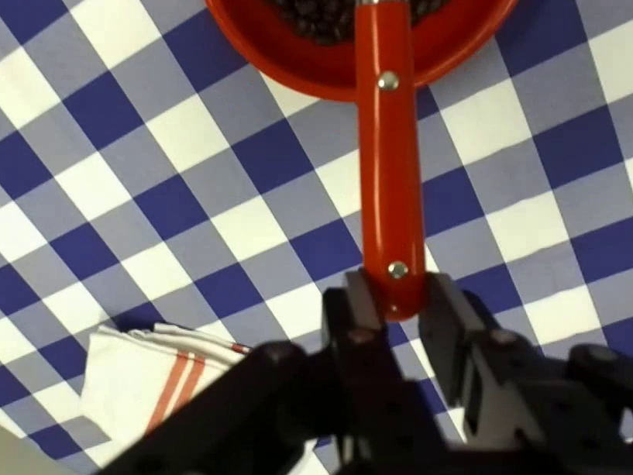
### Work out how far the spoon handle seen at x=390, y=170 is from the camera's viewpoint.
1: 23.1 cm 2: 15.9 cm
2

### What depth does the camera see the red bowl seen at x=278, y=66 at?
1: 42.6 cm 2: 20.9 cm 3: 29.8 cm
3

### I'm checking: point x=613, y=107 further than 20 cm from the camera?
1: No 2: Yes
2

